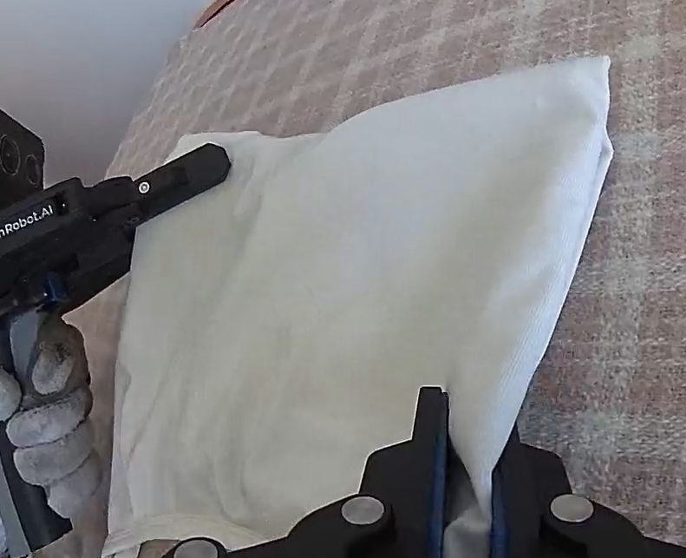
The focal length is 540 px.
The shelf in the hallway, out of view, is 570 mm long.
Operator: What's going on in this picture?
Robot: Black grippers are handling a piece of white fabric on top of a plaid cover.
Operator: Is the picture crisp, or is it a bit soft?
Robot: It's a bit soft, with fine details slightly smeared.
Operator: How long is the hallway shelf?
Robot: The hallway shelf is 570 mm long.
Operator: Depth comparison between pixel (287,55) and the white garment at (364,276): which is farther?
Robot: pixel (287,55)
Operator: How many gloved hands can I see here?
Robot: Just one
